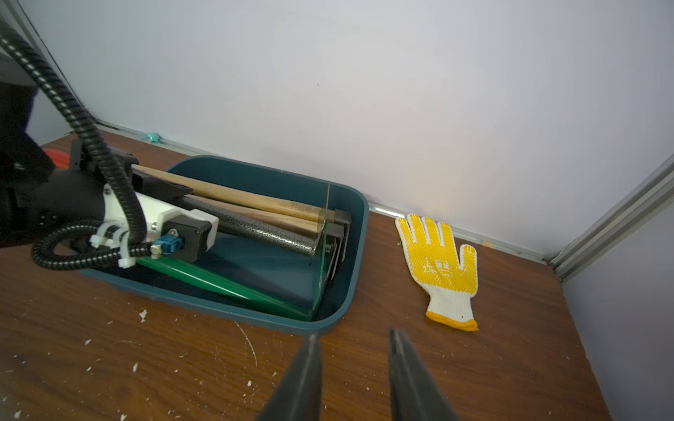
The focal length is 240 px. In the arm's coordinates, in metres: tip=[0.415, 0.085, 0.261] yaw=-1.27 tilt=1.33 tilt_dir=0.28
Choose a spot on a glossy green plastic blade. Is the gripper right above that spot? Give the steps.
Glossy green plastic blade: at (226, 284)
Going straight down, the gripper lands: below the picture
Error right in the picture ≈ -0.153 m
Error up in the picture ≈ 0.141 m
Picture right, in the arm's axes = (cos(yaw), sin(yaw)) = (cos(-1.27), sin(-1.27)) = (0.296, -0.955)
Picture up, in the arm's axes = (-sin(yaw), cos(yaw)) = (0.955, 0.296)
Move = error right × picture right + error up × picture up = -0.153 × (0.296, -0.955) + 0.141 × (0.955, 0.296) = (0.089, 0.188) m
New position = tip + move = (0.415, 0.085) + (0.089, 0.188) = (0.504, 0.273) m
Distance to move = √(0.089² + 0.188²) = 0.208 m
Lined up (within 0.02 m)? 0.208 ≥ 0.02, so no
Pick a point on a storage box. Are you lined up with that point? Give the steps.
Storage box: at (204, 301)
Going straight down, the gripper lands: below the picture
Error right in the picture ≈ -0.155 m
Error up in the picture ≈ 0.100 m
Picture right, in the arm's axes = (cos(yaw), sin(yaw)) = (cos(-1.27), sin(-1.27)) = (0.296, -0.955)
Picture up, in the arm's axes = (-sin(yaw), cos(yaw)) = (0.955, 0.296)
Move = error right × picture right + error up × picture up = -0.155 × (0.296, -0.955) + 0.100 × (0.955, 0.296) = (0.050, 0.178) m
New position = tip + move = (0.415, 0.085) + (0.050, 0.178) = (0.465, 0.263) m
Distance to move = √(0.050² + 0.178²) = 0.185 m
Lined up (within 0.02 m)? 0.185 ≥ 0.02, so no
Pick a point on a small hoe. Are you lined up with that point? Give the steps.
Small hoe: at (263, 228)
Going straight down, the gripper lands: below the picture
Error right in the picture ≈ -0.127 m
Error up in the picture ≈ 0.227 m
Picture right, in the arm's axes = (cos(yaw), sin(yaw)) = (cos(-1.27), sin(-1.27)) = (0.296, -0.955)
Picture up, in the arm's axes = (-sin(yaw), cos(yaw)) = (0.955, 0.296)
Move = error right × picture right + error up × picture up = -0.127 × (0.296, -0.955) + 0.227 × (0.955, 0.296) = (0.179, 0.188) m
New position = tip + move = (0.415, 0.085) + (0.179, 0.188) = (0.594, 0.273) m
Distance to move = √(0.179² + 0.188²) = 0.260 m
Lined up (within 0.02 m)? 0.260 ≥ 0.02, so no
